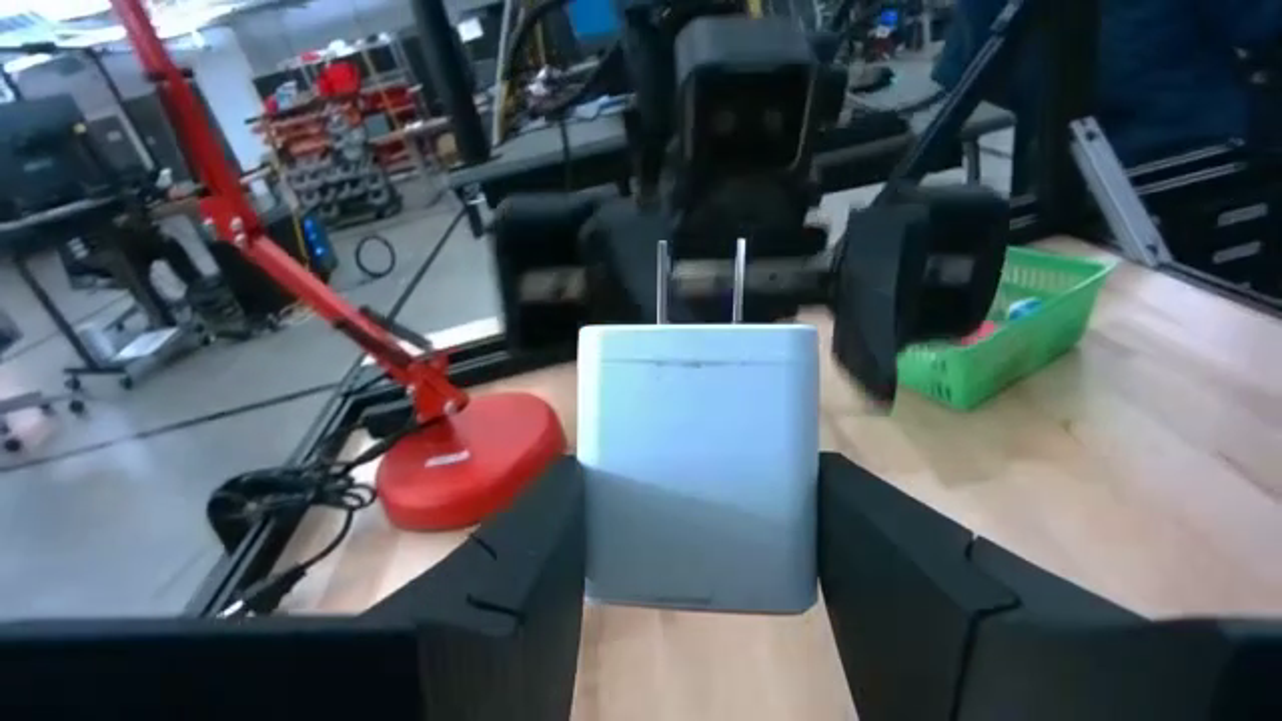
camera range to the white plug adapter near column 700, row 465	9.7 cm
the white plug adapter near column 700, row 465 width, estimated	3.5 cm
